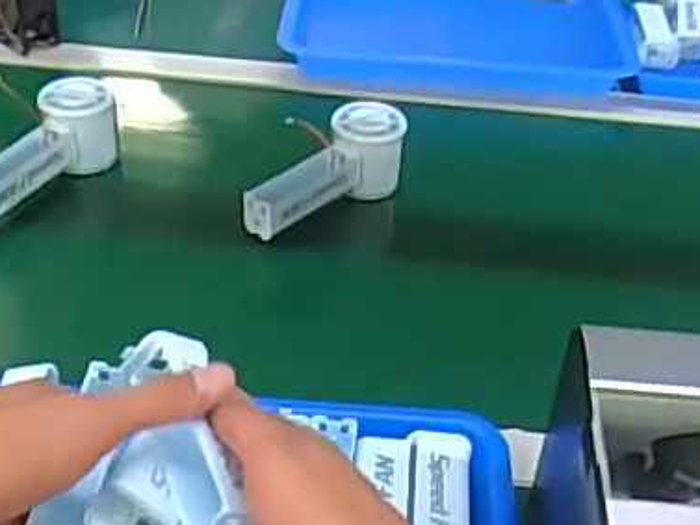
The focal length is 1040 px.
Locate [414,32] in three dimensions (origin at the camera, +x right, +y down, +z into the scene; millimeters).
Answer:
(65, -229, 1041)

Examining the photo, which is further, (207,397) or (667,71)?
(667,71)

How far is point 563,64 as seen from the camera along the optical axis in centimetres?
99.4

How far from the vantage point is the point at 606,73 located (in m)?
0.975

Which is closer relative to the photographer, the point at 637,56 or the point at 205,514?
the point at 205,514

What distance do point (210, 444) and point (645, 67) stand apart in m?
0.686

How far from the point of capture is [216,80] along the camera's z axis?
986mm

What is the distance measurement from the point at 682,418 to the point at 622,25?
0.665 meters

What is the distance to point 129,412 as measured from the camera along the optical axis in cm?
39.4

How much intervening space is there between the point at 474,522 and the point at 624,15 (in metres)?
0.671

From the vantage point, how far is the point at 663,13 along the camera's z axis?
104.7 centimetres

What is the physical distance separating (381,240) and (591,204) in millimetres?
306

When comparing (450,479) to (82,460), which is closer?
(82,460)

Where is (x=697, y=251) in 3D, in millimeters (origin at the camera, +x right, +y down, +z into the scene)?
(348, -11, 1040)

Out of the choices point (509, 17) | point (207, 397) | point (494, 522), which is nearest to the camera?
point (207, 397)

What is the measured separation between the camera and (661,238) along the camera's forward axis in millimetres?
1051

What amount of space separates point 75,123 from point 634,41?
1.738ft

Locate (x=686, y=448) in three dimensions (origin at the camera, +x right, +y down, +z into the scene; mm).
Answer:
(154, 85, 471)

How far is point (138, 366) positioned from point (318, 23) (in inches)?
25.86

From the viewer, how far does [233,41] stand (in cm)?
104.4

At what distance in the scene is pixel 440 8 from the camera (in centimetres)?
108.4

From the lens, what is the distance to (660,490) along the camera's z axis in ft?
1.620

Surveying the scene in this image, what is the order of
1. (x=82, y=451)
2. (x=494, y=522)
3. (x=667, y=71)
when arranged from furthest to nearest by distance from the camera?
(x=667, y=71), (x=494, y=522), (x=82, y=451)
